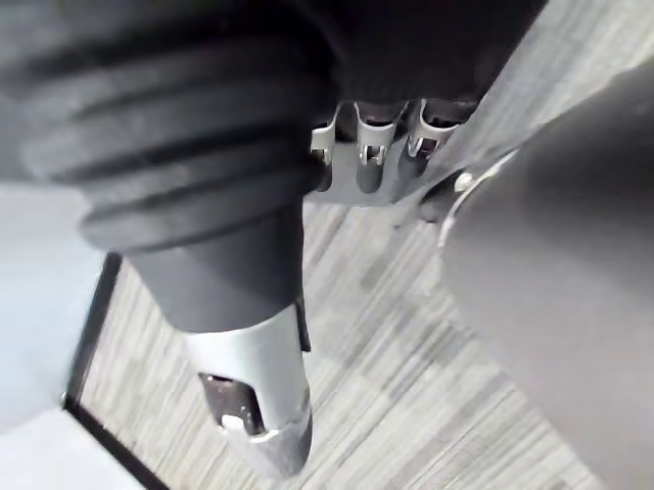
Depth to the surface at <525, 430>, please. 57.1 centimetres.
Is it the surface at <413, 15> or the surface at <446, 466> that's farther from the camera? The surface at <446, 466>.
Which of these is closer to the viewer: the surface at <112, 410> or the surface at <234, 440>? The surface at <234, 440>.
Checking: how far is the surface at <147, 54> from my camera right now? 3.9 centimetres.
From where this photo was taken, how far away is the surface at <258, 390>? 6.3 centimetres.
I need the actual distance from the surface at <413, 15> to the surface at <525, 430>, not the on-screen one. 73.4 centimetres.
